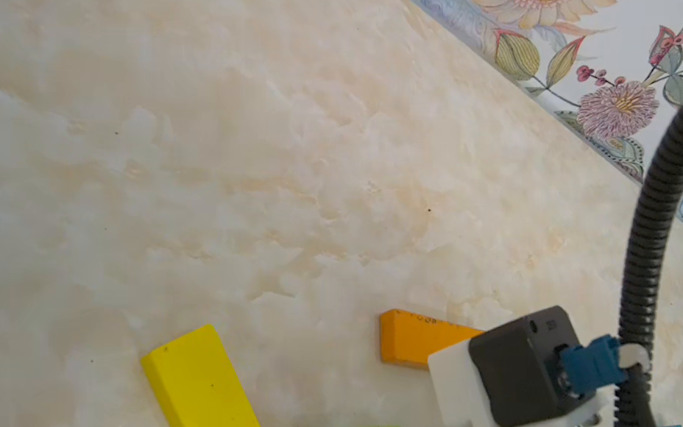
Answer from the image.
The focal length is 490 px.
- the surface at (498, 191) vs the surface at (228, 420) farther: surface at (498, 191)
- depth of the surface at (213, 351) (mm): 214
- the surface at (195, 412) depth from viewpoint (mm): 199
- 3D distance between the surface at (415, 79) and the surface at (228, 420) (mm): 291
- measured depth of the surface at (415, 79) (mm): 406
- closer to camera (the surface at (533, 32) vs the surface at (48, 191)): surface at (48, 191)
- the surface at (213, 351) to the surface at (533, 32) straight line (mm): 443
